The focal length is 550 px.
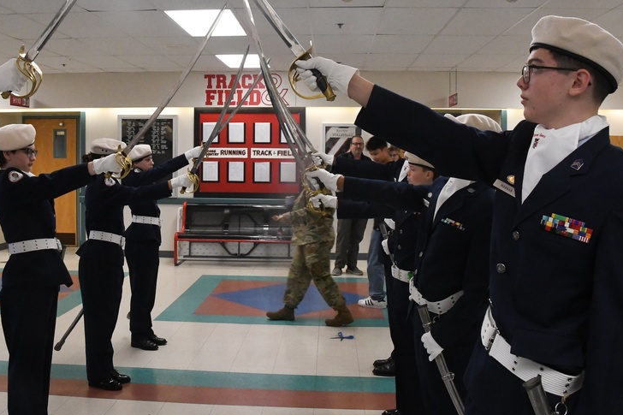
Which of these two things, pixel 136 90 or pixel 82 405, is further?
pixel 136 90

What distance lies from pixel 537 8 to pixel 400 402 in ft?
12.1

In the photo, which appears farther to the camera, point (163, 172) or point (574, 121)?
point (163, 172)

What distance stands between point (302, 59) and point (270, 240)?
22.7ft

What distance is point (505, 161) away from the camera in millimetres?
1495

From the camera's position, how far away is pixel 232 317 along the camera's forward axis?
567 cm

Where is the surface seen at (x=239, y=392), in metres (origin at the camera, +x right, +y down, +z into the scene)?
(-0.50, 1.27, 3.82)

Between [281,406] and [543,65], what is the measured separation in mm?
2886

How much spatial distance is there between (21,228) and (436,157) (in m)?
2.40

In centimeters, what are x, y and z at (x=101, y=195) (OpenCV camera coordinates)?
(-145, -8, 370)

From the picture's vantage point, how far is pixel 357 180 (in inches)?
105

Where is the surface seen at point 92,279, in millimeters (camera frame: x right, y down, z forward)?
(-1532, 503, 3780)

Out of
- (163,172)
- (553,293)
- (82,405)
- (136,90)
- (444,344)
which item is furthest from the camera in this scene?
(136,90)

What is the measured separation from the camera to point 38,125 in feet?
31.8

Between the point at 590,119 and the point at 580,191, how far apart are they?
206mm

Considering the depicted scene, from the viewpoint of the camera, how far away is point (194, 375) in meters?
4.11

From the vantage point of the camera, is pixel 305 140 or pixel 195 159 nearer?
pixel 305 140

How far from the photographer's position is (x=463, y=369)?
7.52 ft

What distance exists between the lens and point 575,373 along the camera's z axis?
1.30 m

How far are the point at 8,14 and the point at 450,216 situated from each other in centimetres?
488

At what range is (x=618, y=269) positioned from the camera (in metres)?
1.22

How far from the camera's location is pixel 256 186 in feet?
29.9

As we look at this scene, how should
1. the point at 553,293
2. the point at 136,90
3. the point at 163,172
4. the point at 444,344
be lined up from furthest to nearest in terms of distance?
1. the point at 136,90
2. the point at 163,172
3. the point at 444,344
4. the point at 553,293
